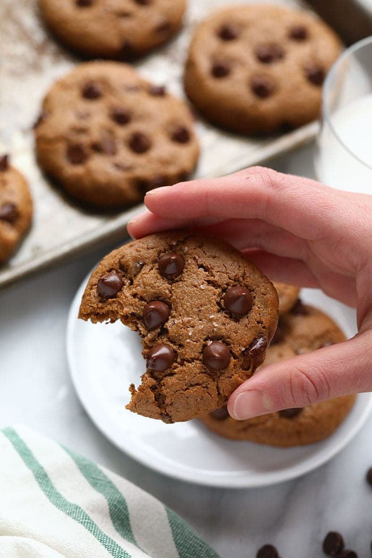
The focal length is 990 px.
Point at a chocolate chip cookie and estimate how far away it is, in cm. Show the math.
Position in the image: (186, 319)
Opposite edges: (136, 242), (231, 392)
Size in the image = √((231 - 136)² + (392 - 242)²) = 178 px
Actual size ≈ 7.2 cm
Depth = focal length · actual size / size in the image = 990 · 7.2 / 178 = 40.0 cm
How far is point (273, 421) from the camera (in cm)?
49.0
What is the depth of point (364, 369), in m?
0.392
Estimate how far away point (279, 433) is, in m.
0.489
